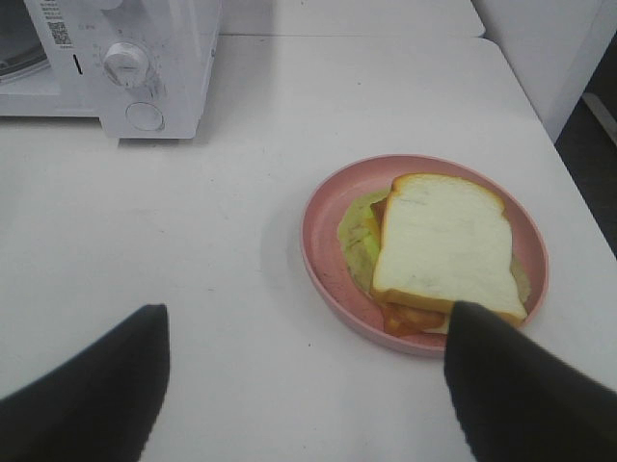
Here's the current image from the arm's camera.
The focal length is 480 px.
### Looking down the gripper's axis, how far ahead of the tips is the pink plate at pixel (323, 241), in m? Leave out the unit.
0.295

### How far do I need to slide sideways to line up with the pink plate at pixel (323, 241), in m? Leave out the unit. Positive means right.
0.020

